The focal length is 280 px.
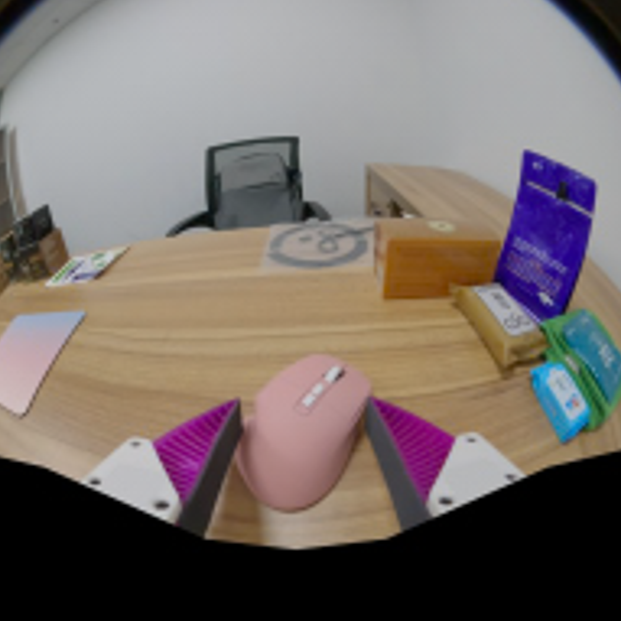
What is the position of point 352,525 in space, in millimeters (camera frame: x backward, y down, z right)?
(-138, 135, 28)

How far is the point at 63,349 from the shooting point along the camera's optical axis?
0.266 metres

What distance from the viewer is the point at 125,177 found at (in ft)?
4.656

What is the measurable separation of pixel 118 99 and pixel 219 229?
1331 millimetres

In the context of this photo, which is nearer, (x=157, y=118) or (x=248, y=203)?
(x=248, y=203)

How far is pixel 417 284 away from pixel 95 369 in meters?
0.378

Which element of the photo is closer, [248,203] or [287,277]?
[287,277]

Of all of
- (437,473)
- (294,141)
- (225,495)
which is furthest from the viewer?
(294,141)

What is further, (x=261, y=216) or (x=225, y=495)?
(x=261, y=216)

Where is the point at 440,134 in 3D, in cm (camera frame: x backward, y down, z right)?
(-125.1, -96.9, 75.3)

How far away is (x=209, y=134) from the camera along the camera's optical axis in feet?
4.328

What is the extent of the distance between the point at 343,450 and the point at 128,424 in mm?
181

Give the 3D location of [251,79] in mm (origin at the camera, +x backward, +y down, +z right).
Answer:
(-1134, -1244, -302)

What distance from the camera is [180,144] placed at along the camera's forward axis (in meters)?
1.338

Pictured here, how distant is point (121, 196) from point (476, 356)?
2.068 meters

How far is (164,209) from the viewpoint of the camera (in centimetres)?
157.8

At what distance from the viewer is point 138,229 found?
164.4 centimetres

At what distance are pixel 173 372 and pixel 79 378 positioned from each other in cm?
12.8

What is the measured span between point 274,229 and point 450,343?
1.238ft

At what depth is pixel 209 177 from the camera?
1098 mm

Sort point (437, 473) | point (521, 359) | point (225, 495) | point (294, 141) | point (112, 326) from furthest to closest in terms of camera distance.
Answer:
point (294, 141) → point (112, 326) → point (521, 359) → point (225, 495) → point (437, 473)

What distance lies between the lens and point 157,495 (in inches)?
2.53

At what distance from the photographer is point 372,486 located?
160mm
